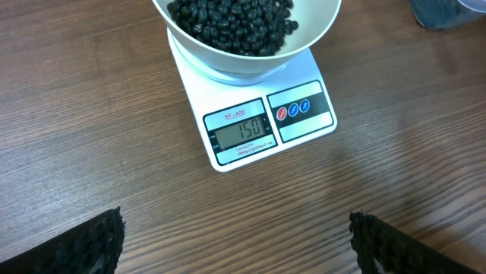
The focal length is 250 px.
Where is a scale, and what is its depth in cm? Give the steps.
Location: (263, 113)
Opposite edges: (190, 102), (314, 59)
Size in pixels = sqrt((314 - 190)**2 + (102 - 59)**2) = 131 px
Physical size ~ 15.0 cm
Distance from the camera = focal length * physical size / size in pixels = 250 * 15.0 / 131 = 28.6 cm
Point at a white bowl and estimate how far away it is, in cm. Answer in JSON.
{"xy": [314, 12], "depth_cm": 24.1}
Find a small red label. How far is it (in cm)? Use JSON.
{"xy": [282, 110], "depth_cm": 27.1}
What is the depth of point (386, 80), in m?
0.325
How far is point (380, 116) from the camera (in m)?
0.313
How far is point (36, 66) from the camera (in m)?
0.259
